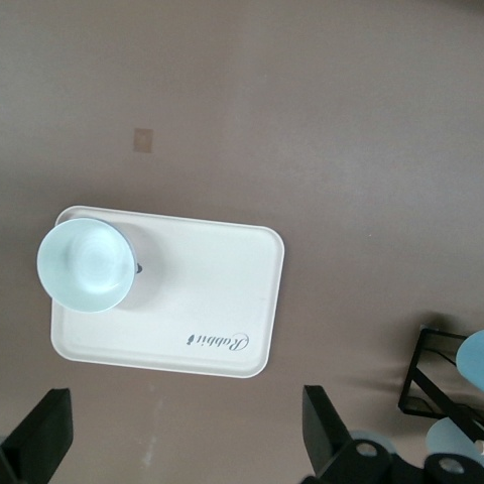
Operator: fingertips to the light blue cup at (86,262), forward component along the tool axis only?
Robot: 353 mm
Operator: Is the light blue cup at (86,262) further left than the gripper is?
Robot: Yep
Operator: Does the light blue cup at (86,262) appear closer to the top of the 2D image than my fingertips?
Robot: Yep
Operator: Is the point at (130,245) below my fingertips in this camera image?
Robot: Nope
